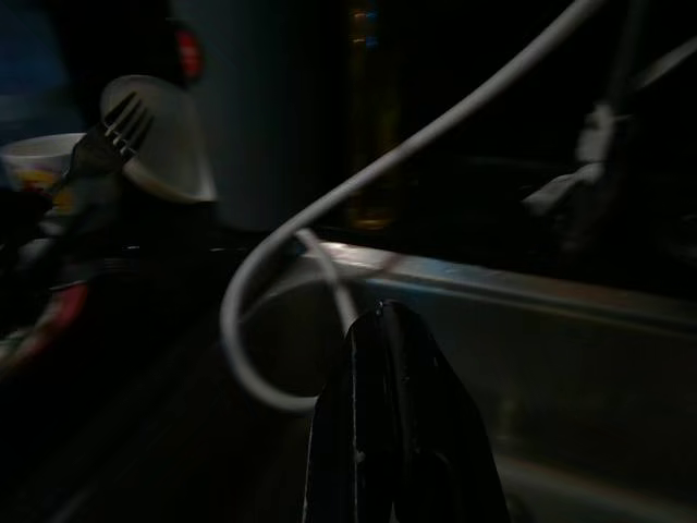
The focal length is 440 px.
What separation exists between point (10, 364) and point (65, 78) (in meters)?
0.384

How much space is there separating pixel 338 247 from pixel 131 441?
229 mm

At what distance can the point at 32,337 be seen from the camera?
0.832 feet

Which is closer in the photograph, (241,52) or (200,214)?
(241,52)

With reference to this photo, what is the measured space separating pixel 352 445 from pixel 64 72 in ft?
1.885

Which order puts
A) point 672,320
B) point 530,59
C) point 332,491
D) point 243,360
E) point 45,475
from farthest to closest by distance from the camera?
point 672,320, point 243,360, point 530,59, point 45,475, point 332,491

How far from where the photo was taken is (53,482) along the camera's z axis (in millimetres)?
217

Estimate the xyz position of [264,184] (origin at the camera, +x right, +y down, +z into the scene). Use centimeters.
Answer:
(-7.5, -6.1, 38.6)

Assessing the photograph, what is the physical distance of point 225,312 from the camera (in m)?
0.295

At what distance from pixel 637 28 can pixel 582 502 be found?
38.5 centimetres

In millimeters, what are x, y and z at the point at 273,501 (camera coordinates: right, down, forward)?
(-67, 224, 390)

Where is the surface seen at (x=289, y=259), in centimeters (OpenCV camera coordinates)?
(-5.7, 0.6, 41.7)

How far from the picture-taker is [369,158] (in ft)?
1.244

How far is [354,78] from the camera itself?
350 mm

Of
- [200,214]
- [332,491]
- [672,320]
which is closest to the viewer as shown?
[332,491]

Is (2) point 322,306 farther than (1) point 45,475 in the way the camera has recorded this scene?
Yes

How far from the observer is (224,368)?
322 millimetres

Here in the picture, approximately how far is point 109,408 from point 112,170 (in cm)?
24.5

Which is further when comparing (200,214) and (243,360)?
(200,214)

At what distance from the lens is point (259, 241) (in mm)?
399

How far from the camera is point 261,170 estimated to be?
37.9 centimetres

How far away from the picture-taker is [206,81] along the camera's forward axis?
345mm

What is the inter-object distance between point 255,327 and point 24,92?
0.347 meters
